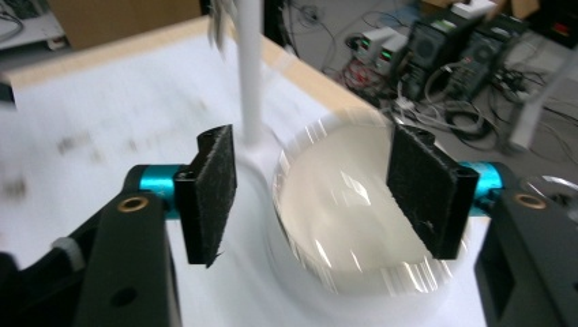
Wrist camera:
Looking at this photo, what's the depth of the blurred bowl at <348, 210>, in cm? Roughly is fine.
About 25 centimetres.
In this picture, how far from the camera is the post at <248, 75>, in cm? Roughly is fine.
Approximately 26 centimetres.
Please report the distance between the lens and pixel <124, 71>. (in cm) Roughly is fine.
It's 43 centimetres away.
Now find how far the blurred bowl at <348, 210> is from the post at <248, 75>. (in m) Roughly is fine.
Estimated: 0.14 metres.
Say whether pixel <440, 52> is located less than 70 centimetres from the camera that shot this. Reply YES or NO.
NO
